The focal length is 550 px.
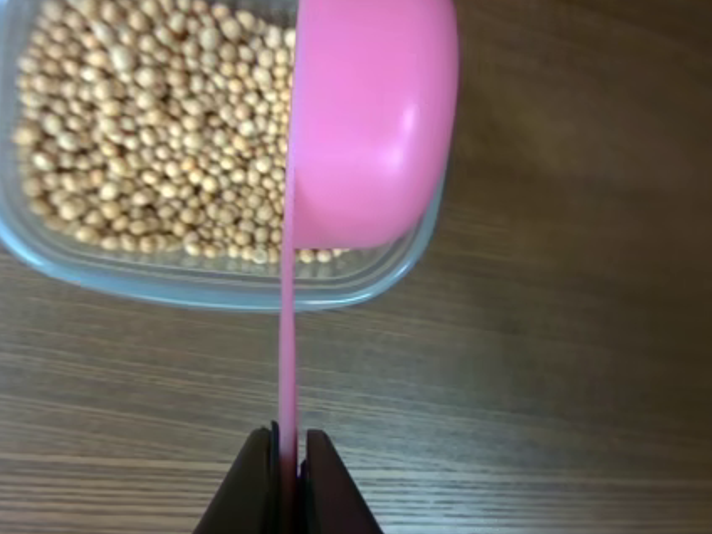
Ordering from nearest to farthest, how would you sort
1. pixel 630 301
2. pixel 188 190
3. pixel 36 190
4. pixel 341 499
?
1. pixel 341 499
2. pixel 36 190
3. pixel 188 190
4. pixel 630 301

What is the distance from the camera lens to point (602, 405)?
340mm

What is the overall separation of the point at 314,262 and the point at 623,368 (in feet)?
0.71

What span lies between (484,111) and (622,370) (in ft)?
0.57

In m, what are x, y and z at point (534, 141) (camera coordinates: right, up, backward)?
(0.092, 0.066, -0.296)

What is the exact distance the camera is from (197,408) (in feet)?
0.88

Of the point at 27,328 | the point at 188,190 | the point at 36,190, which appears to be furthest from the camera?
the point at 27,328

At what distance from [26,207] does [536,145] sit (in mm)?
244

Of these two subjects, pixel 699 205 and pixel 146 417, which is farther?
pixel 699 205

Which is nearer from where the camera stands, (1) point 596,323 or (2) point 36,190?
(2) point 36,190

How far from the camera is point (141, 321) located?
251mm

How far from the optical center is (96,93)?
180mm

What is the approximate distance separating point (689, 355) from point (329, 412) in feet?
0.73

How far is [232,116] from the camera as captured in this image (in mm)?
211

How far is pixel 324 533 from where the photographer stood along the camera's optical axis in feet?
0.20

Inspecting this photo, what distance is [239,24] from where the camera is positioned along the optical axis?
199 millimetres

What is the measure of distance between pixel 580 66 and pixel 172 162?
21.8cm

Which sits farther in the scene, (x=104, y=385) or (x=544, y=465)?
(x=544, y=465)

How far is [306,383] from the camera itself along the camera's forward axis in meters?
0.28

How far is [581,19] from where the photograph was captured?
0.957ft

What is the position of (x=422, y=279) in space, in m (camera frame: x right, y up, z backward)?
(0.033, -0.006, -0.291)

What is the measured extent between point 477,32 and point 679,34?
0.12 meters

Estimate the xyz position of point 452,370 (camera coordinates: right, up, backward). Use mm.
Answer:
(51, -56, -306)
